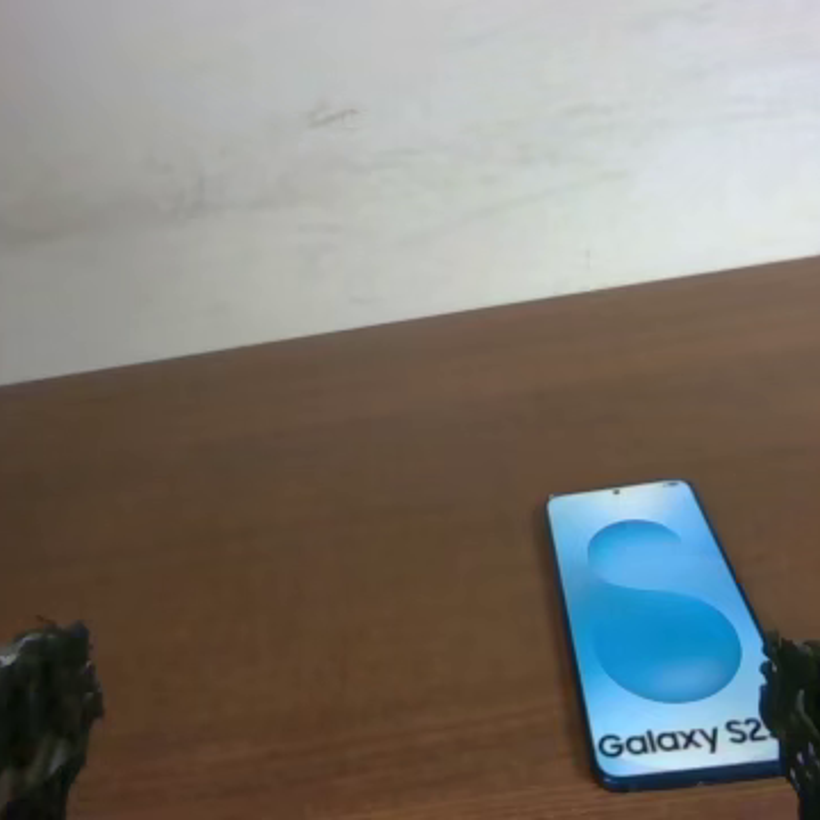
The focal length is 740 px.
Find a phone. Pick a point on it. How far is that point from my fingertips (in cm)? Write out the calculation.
Where the fingertips would meet: at (438, 673), depth ≈ 9.5 cm
Phone: at (659, 613), depth ≈ 30.9 cm
Ahead = object depth − fingertip depth = 30.9 − 9.5 = 21.4 cm
Right of the fingertips ≈ 9.0 cm
Down from the fingertips ≈ 5.1 cm
Straight-line distance = √(ahead² + right² + down²) = √(21.4² + 9.0² + 5.1²) = 23.8 cm
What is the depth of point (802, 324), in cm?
51.8
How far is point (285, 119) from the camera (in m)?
0.54
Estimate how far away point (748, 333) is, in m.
0.52
